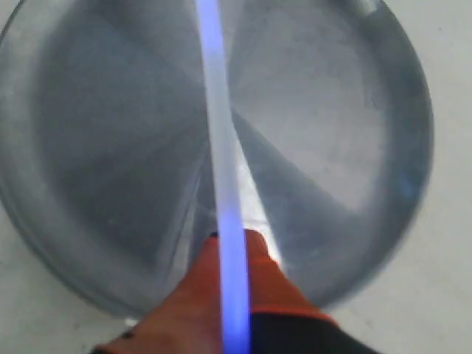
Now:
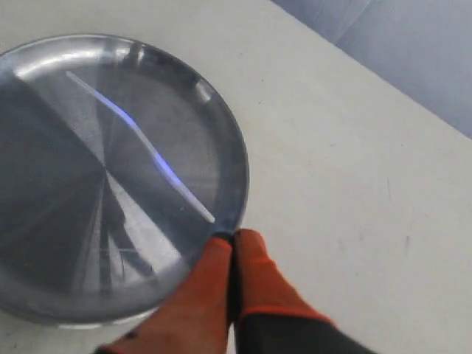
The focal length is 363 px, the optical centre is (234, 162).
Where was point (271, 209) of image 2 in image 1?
[456, 183]
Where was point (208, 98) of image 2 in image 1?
[372, 8]
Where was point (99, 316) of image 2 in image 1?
hidden
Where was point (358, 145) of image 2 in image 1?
out of view
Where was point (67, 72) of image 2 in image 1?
out of view
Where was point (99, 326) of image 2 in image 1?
hidden
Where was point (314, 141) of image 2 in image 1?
out of view
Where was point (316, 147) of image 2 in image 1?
out of view
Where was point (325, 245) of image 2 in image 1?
out of view
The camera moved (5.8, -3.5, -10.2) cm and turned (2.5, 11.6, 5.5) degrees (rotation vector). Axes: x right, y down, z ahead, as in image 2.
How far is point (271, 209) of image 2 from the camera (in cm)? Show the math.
Same point in image 1: (456, 183)
Lens distortion: small
Without the rotation = (456, 183) rotated by (-2.5, -11.6, -5.5) degrees = (367, 180)
Disparity in x = 367 − 271 = 96 px
Pixels from centre = 367 − 234 = 133 px
Depth = (focal length × move right − pixels from centre × move ahead) ÷ disparity = (363 × 5.8 − 133 × (-10.2)) ÷ 96 = (2105.4 − (-1356.6)) ÷ 96 = 3462 ÷ 96 = 36.1 cm
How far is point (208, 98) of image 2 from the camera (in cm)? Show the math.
Same point in image 1: (372, 8)
Lens distortion: small
Without the rotation = (372, 8) rotated by (-2.5, -11.6, -5.5) degrees = (278, 25)
Disparity in y = 25 − 98 = -73 px
Pixels from centre = 25 − 162 = -137 px
Depth = (focal length × move down − pixels from centre × move ahead) ÷ disparity = (363 × (-3.5) − (-137) × (-10.2)) ÷ (-73) = (-1270.5 − 1397.4) ÷ (-73) = -2667.9 ÷ (-73) = 36.5 cm
